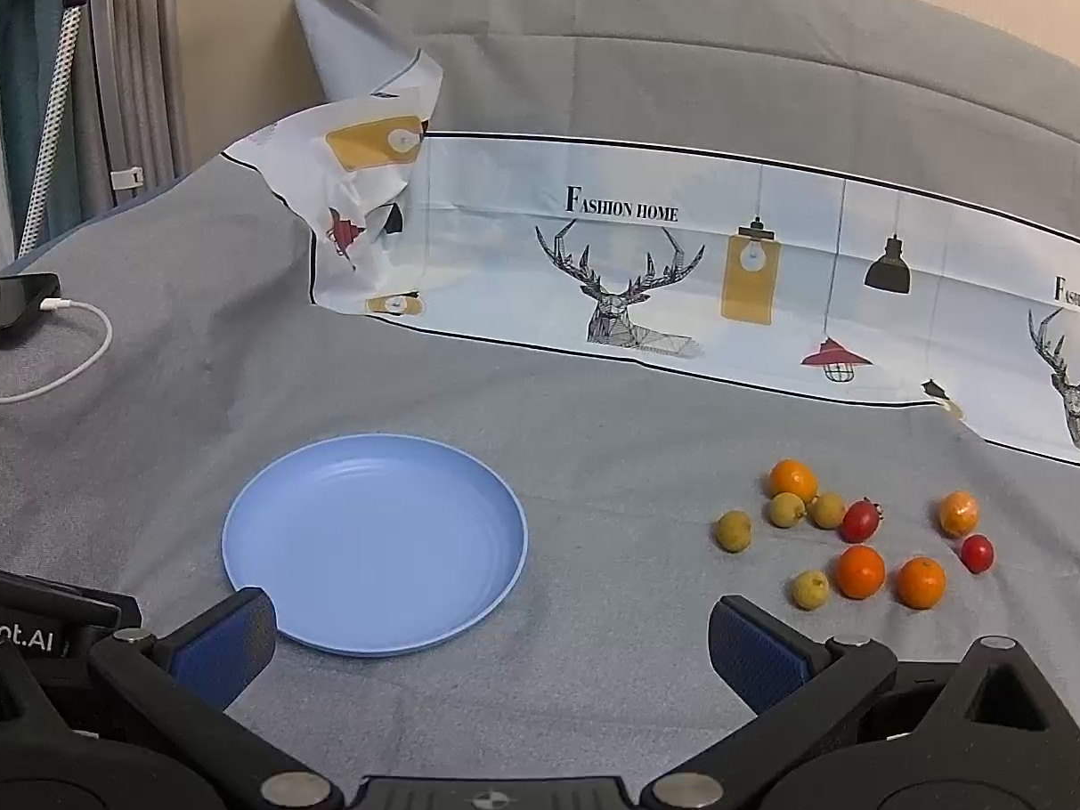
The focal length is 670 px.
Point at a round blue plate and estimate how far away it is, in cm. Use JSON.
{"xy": [376, 543], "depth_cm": 43.1}
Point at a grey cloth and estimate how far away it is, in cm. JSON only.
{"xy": [588, 414], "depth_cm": 57.0}
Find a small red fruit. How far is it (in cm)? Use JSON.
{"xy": [978, 554], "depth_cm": 41.4}
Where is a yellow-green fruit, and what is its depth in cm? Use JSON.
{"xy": [732, 531], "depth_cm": 44.2}
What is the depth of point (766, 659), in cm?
10.1
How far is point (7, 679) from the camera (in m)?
0.07
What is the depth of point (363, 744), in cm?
31.9
